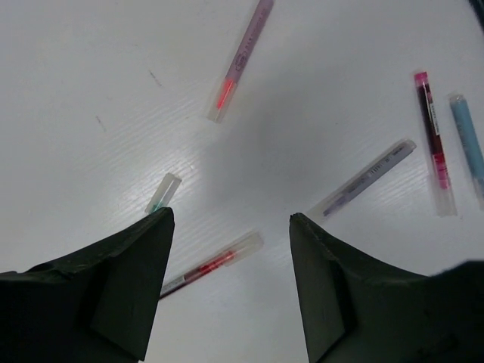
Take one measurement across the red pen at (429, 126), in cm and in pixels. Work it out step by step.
True size ≈ 14.1 cm
Endpoints: (419, 73), (447, 214)
Size in pixels = √((447 - 419)² + (214 - 73)²) = 144 px
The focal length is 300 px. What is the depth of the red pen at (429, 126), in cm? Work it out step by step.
Depth = focal length × true size / size in pixels = 300 × 14.1 / 144 = 29.4 cm
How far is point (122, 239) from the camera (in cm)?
10.1
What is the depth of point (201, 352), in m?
0.31
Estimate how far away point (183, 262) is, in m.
0.29
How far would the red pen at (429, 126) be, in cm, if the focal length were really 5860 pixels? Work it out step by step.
Depth = focal length × true size / size in pixels = 5860 × 14.1 / 144 = 573.8 cm
